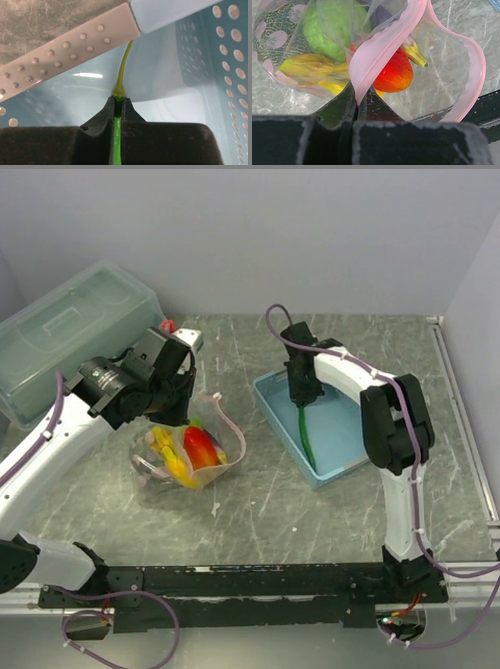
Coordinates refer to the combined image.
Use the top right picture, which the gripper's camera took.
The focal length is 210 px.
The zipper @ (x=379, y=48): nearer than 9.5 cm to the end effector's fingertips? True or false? true
